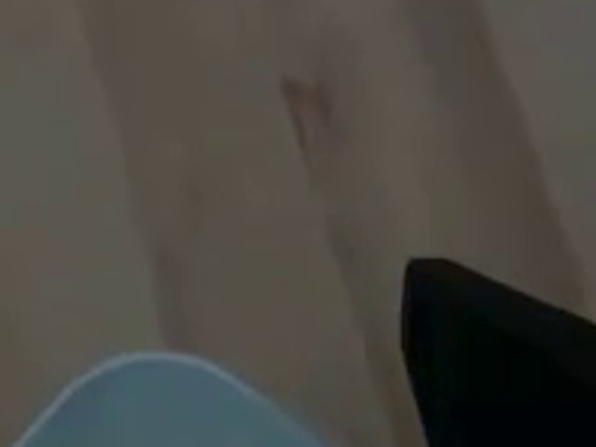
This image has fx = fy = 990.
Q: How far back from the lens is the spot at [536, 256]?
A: ~241 millimetres
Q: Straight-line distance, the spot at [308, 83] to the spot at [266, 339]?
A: ~65 millimetres
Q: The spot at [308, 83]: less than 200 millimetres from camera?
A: nope
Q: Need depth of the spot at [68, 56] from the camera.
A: ~270 millimetres
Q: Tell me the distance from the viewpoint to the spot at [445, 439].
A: ~104 millimetres
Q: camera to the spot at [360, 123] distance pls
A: ~252 millimetres
